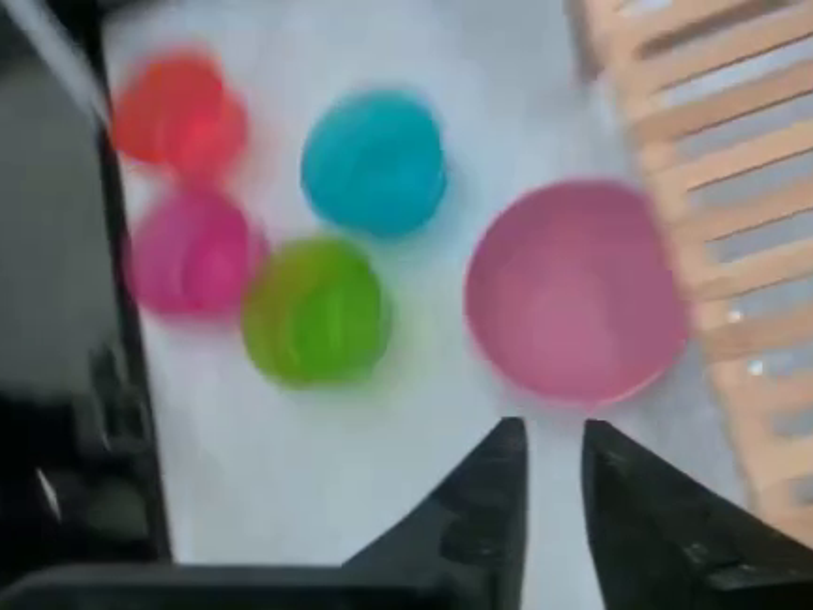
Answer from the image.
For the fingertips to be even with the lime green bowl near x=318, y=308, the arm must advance 38.4 cm.
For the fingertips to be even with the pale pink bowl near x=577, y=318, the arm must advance 34.7 cm.
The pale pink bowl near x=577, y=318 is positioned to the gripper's right.
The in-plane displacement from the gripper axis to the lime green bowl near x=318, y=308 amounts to 16.1 cm to the left and 9.6 cm down.
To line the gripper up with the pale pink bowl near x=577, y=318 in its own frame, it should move 4.8 cm to the right and 9.2 cm down.
